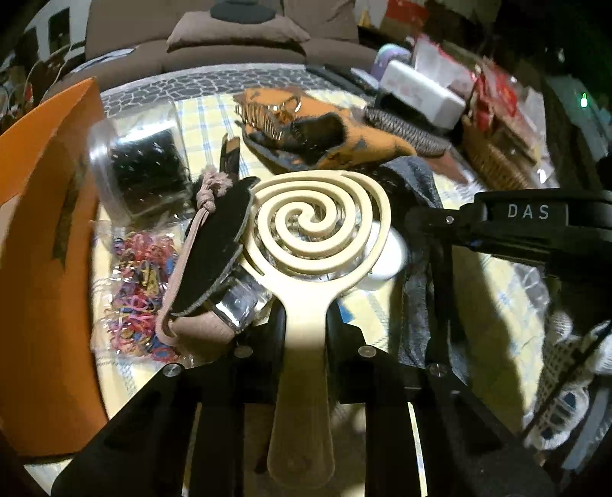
Operator: From this vantage point, how far off is the cream spiral brush seen at (319,225)? Answer in a sentence.
Robot: By my estimate, the cream spiral brush seen at (319,225) is 12.6 centimetres from the camera.
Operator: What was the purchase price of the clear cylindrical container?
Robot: The photo cannot show its price.
Operator: Give the depth of the point at (484,388) relative to the camera. Answer in a sentence.
Robot: The point at (484,388) is at a depth of 12.6 centimetres.
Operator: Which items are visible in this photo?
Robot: Spiral-headed utensil, clear container, colourful bands, orange box, sofa, cushion.
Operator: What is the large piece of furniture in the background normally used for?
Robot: It is a sofa, which is normally used for sitting or reclining.
